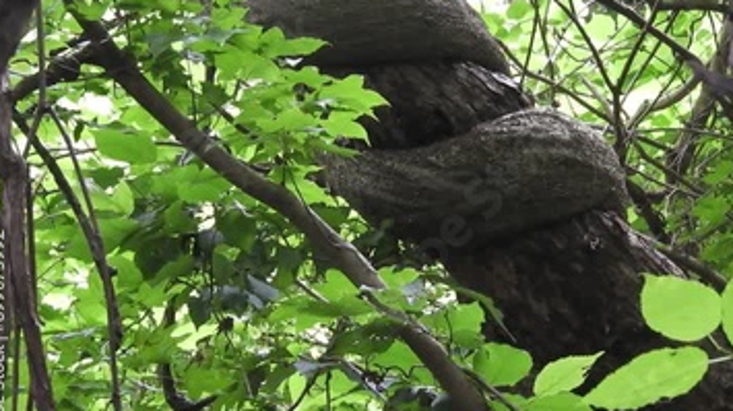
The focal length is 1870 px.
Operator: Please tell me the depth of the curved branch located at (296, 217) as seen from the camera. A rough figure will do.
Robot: About 2.4 m.
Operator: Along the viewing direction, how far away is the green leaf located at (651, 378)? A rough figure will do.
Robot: About 1.7 m.
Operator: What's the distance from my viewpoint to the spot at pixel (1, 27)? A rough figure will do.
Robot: About 1.3 m.
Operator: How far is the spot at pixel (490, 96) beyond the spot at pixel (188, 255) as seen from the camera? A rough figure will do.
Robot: About 0.4 m.
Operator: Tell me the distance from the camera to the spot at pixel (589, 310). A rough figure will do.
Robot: About 2.9 m.
